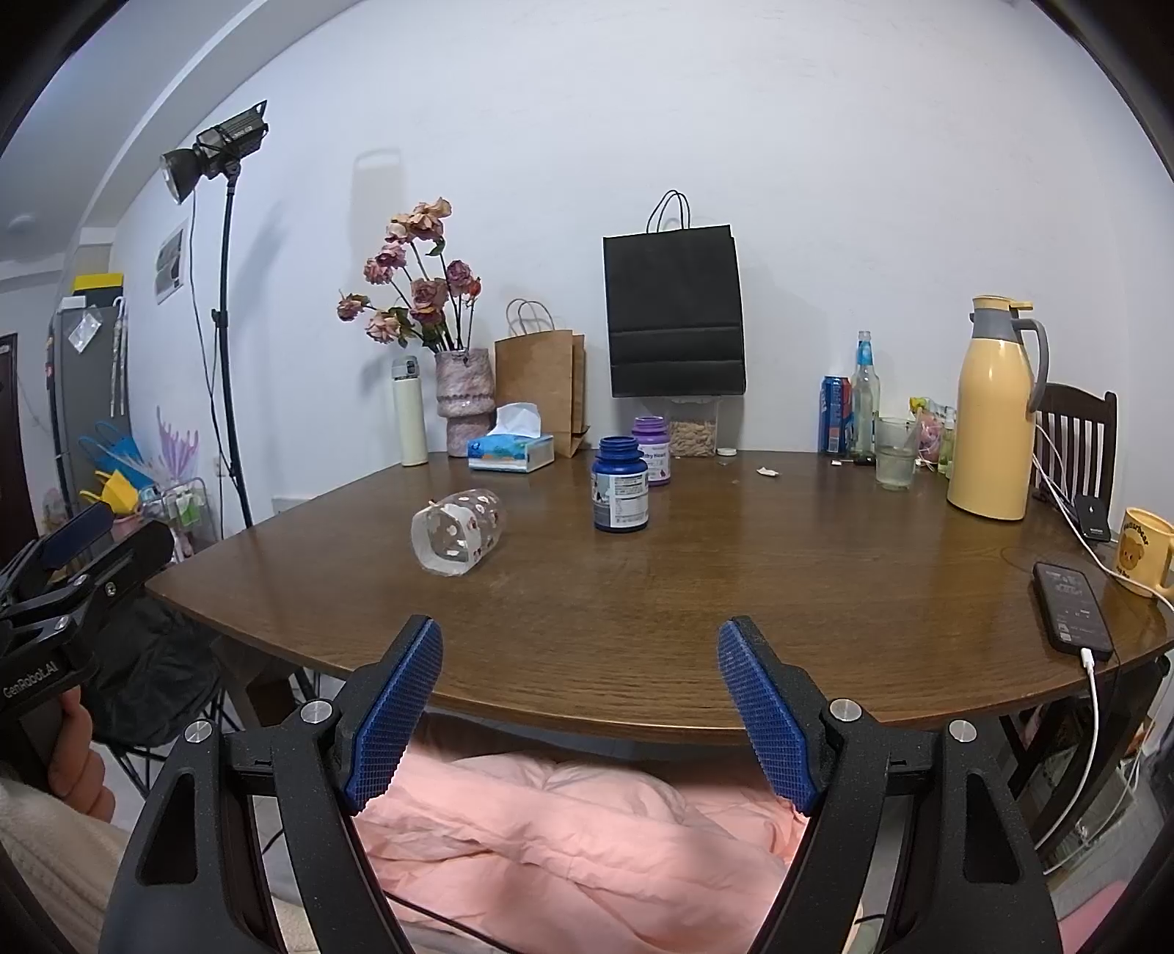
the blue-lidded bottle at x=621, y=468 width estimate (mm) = 60
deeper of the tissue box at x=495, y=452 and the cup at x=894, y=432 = tissue box
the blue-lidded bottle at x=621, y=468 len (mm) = 103
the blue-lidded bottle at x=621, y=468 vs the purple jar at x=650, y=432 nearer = blue-lidded bottle
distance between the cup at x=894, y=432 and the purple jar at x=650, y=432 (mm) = 394
